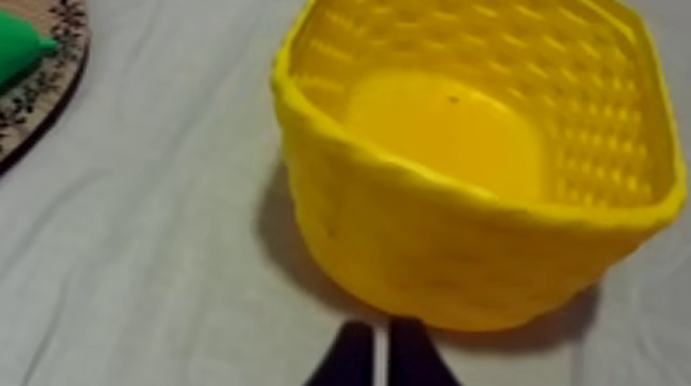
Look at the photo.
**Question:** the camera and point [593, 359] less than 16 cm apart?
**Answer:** No

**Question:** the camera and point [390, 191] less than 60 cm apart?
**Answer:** Yes

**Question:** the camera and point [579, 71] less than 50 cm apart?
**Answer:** Yes

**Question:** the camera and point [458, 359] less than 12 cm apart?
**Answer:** No

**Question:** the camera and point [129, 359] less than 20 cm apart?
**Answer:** No

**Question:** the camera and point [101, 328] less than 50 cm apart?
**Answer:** Yes

